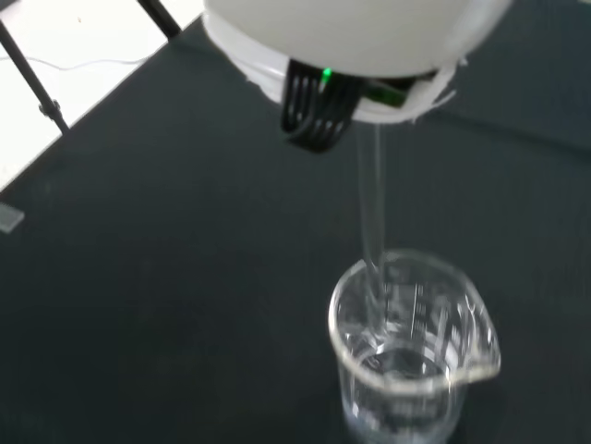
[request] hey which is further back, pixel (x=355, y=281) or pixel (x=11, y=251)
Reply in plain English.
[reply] It's pixel (x=11, y=251).
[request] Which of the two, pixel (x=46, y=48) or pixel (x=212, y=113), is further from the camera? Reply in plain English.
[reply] Pixel (x=46, y=48) sits farther back.
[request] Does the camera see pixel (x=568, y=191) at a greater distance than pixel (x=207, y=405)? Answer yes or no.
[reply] Yes.
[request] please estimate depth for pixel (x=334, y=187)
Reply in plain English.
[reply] Maybe 42.9 centimetres.
